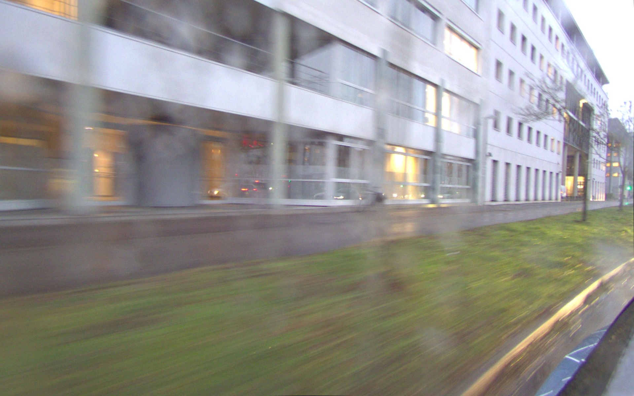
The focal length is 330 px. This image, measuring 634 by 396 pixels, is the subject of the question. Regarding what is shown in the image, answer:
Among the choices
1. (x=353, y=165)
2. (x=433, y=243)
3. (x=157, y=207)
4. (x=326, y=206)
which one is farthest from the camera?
(x=353, y=165)

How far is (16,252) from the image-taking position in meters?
4.38

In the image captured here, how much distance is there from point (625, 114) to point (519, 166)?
7246 millimetres

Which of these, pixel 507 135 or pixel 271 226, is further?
pixel 507 135

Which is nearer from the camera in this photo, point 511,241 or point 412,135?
point 511,241

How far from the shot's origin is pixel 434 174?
59.0 feet

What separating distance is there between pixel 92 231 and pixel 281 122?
20.9ft

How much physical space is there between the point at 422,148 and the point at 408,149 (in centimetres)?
134

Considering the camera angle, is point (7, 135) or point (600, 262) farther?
point (7, 135)

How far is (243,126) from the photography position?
478 inches

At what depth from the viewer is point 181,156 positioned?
10571mm

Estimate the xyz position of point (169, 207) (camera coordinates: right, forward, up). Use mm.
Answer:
(-4352, 9928, -389)

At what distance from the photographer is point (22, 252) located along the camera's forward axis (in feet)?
14.1

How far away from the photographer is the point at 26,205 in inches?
321

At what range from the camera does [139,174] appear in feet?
33.8

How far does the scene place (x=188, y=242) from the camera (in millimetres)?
5444

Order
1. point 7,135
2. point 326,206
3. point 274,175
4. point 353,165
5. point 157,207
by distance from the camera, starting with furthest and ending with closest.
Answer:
point 7,135 > point 353,165 > point 326,206 > point 274,175 > point 157,207

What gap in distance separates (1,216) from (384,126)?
42.1 ft

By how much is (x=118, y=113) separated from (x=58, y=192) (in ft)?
10.2

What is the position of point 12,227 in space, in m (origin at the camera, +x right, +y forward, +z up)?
(-5.82, 6.34, -0.63)

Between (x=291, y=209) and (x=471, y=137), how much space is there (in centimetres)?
1499

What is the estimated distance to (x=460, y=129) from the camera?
65.4 ft

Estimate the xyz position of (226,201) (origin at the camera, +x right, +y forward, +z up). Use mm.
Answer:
(-3396, 12904, -283)
